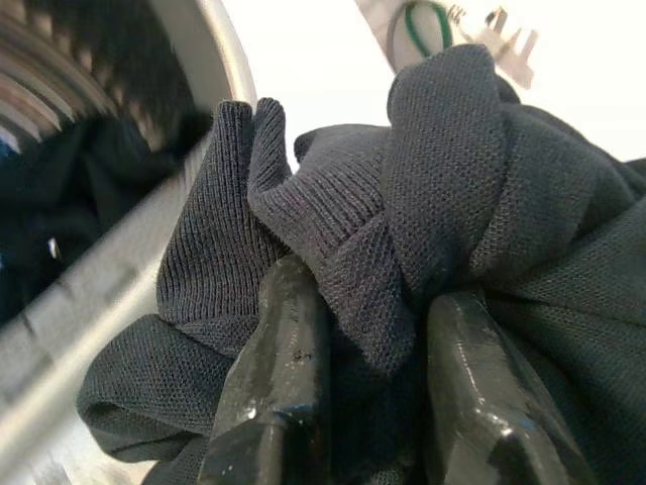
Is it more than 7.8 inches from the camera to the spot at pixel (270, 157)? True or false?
False.

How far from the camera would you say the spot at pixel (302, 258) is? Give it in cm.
The camera is 8.1 centimetres from the spot at pixel (302, 258).

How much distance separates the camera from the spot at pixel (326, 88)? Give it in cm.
29.4 centimetres, roughly.

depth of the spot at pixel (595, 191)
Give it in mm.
Around 84 millimetres.

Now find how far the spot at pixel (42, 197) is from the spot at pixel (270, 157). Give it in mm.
Just about 227 millimetres.

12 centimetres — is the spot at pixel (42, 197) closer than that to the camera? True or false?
False.

